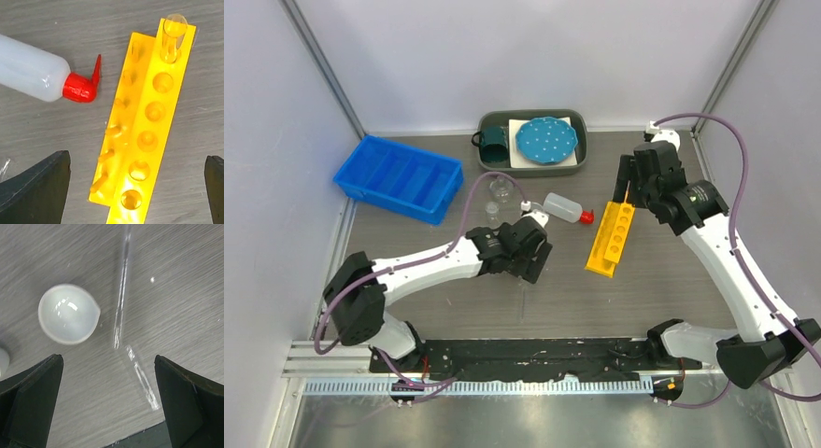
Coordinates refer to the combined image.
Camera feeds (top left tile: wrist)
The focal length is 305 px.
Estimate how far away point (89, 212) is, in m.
0.410
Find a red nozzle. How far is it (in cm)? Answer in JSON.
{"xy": [82, 86], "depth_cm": 36.8}
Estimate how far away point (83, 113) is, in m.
0.411
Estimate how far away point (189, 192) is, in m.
0.407
